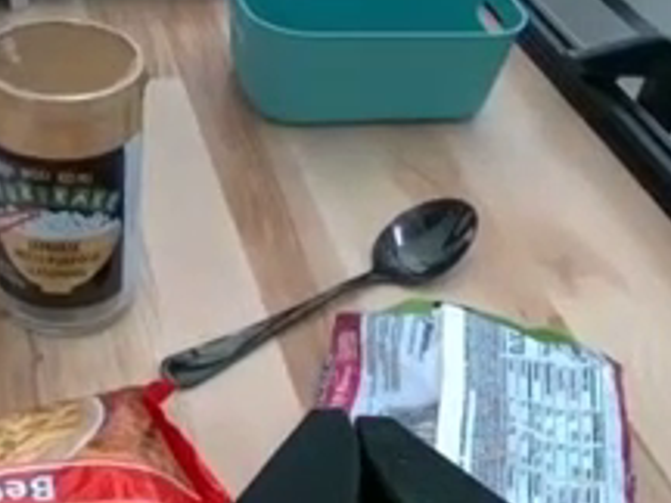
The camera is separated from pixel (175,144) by 20.4 inches.
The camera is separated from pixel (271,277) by 17.7 inches.
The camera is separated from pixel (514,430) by 13.3 inches.
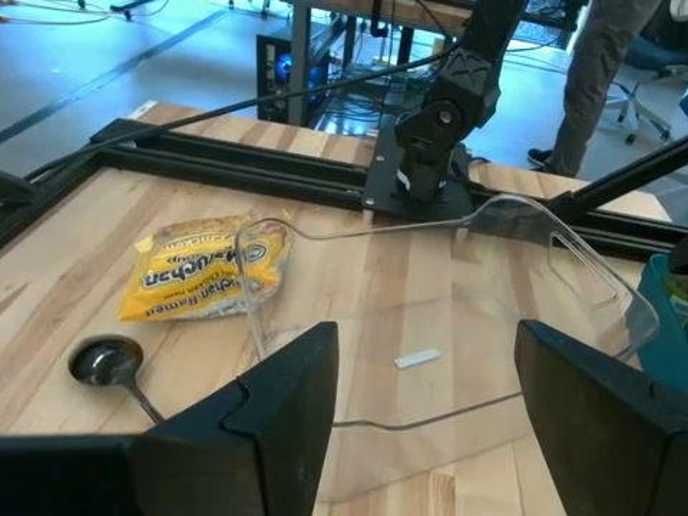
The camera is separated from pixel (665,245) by 20.3 inches.
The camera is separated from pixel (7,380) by 13.2 inches.
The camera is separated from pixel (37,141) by 87.3 inches.
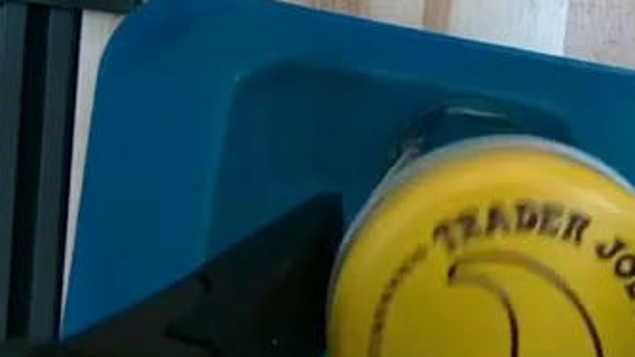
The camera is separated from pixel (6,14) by 7.4 inches.
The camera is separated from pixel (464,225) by 2.7 inches.
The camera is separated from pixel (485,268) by 2.7 inches.
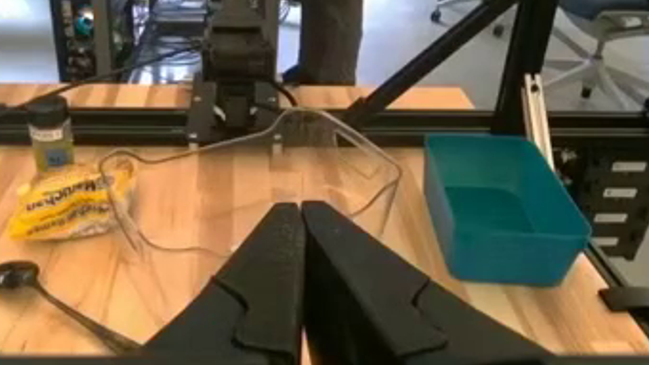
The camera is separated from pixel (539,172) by 27.8 inches.
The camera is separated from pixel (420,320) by 2.7 inches.
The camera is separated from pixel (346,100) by 36.4 inches.
